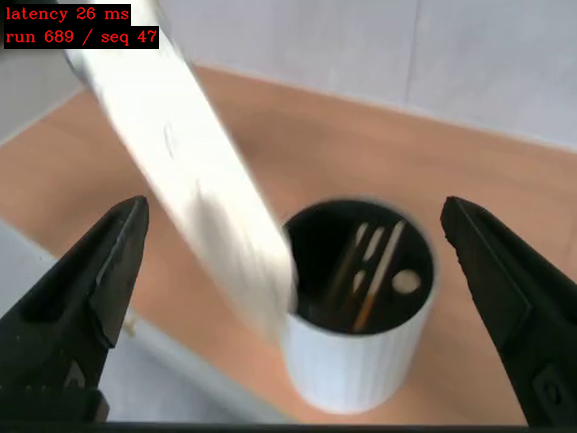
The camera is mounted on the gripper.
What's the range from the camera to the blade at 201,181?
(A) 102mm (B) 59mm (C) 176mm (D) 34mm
C
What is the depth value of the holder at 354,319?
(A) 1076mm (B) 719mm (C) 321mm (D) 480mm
C
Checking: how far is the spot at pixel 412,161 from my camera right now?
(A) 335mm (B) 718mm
B
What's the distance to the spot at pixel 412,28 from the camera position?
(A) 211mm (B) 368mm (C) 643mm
C
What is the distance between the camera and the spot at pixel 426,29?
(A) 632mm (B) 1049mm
A
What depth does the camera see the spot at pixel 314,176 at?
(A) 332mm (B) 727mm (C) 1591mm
B
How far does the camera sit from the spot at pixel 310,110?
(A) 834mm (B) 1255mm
A
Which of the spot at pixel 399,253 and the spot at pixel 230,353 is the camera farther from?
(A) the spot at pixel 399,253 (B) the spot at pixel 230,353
B
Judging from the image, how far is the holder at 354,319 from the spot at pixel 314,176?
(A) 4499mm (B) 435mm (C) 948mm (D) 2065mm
B
